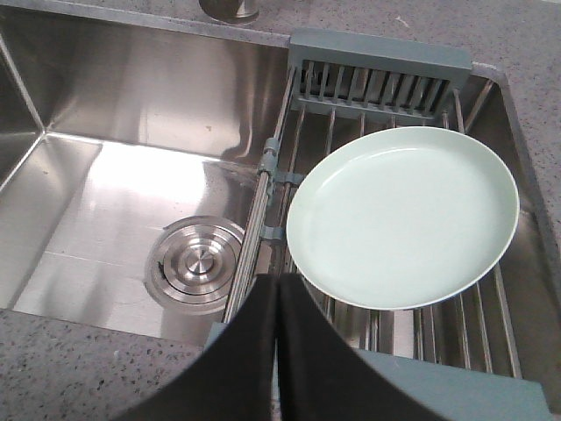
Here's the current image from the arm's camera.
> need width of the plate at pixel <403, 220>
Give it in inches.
approximately 7.1 in
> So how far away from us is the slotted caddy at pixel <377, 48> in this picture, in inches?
approximately 18.5 in
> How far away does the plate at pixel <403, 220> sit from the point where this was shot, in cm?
approximately 37.3 cm
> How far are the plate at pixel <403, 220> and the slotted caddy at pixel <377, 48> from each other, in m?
approximately 0.204 m
